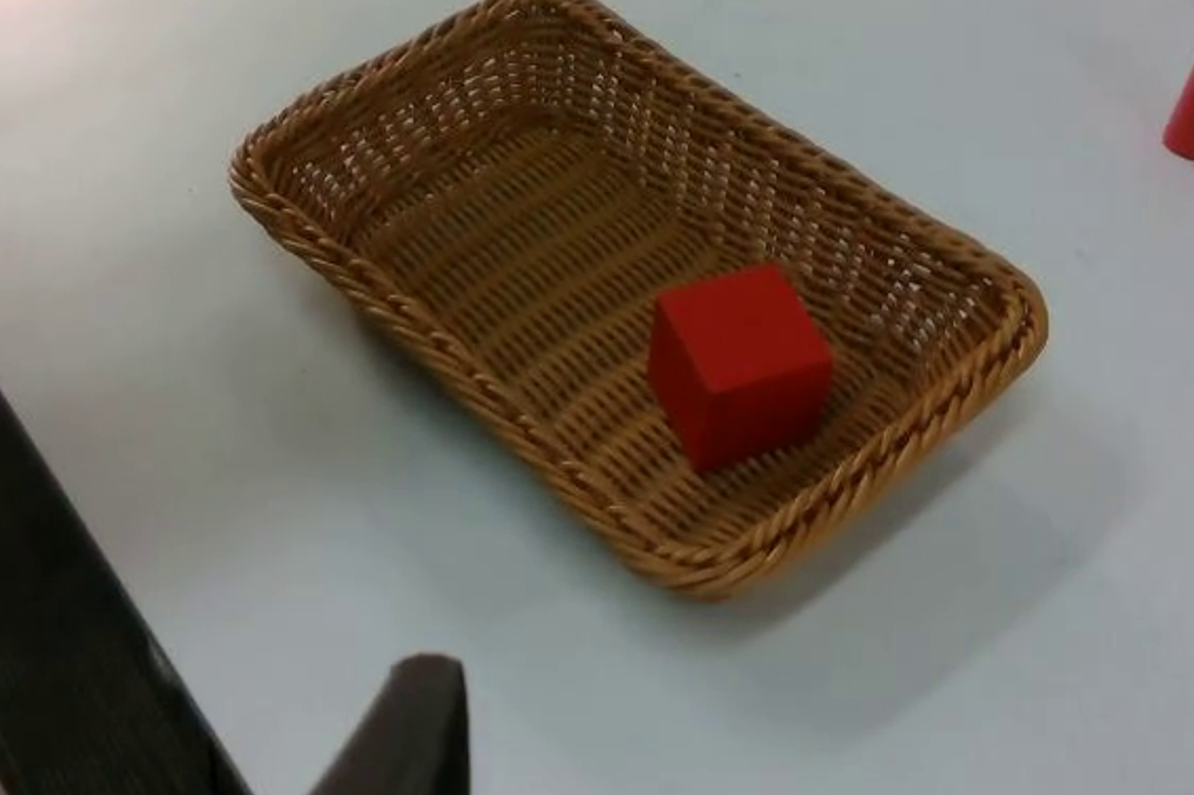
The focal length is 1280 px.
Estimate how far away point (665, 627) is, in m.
0.446
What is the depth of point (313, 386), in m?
0.522
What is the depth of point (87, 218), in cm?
59.1
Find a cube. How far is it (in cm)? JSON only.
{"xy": [739, 361], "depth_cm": 44.6}
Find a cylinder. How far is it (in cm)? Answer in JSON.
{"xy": [1184, 108], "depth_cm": 61.2}
